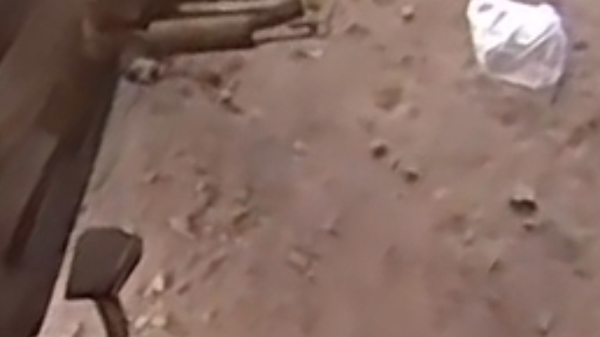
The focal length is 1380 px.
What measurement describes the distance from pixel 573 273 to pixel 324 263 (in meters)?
0.193

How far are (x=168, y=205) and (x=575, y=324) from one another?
33.4 cm

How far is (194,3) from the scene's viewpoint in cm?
65.5

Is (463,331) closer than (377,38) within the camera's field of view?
Yes

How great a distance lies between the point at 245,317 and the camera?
1.055 meters

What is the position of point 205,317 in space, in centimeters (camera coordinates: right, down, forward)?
(-7.1, 11.2, 104.9)

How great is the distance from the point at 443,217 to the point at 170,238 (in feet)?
0.709

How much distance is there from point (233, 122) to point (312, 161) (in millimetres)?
75

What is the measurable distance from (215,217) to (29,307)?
1.313ft

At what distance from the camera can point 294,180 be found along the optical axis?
111.3 centimetres

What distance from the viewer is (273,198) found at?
3.620ft

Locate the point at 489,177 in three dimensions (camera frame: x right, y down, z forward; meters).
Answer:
(0.153, 0.008, 1.111)

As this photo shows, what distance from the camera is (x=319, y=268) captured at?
3.520ft

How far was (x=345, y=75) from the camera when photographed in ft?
3.834

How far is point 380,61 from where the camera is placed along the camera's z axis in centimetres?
117.1

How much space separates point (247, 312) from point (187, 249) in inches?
2.99

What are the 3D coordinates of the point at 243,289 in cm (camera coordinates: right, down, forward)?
(-4.4, 9.3, 107.1)

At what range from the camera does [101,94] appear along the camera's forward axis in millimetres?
671

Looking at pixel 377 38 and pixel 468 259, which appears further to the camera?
pixel 377 38

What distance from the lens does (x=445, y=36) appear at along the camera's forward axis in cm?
117.2
